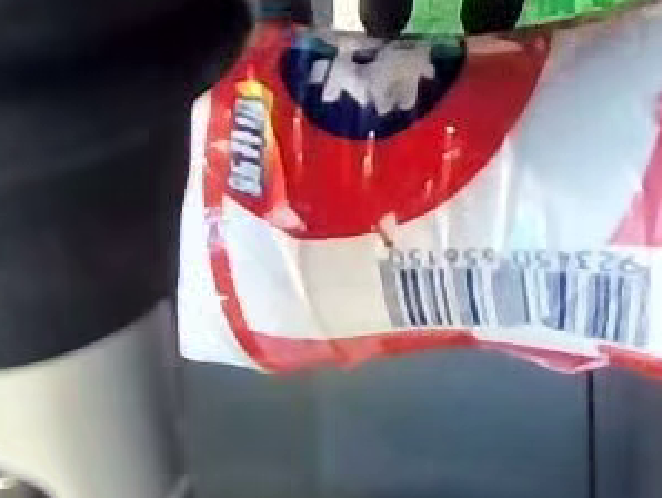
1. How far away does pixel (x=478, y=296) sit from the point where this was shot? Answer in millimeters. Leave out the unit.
123
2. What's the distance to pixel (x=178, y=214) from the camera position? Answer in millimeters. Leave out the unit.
74
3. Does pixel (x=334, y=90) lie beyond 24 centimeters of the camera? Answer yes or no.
No
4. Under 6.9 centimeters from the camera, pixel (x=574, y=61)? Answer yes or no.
No
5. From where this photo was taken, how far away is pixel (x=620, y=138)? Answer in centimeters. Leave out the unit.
10.9
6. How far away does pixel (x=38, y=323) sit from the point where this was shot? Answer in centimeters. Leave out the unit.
6.8
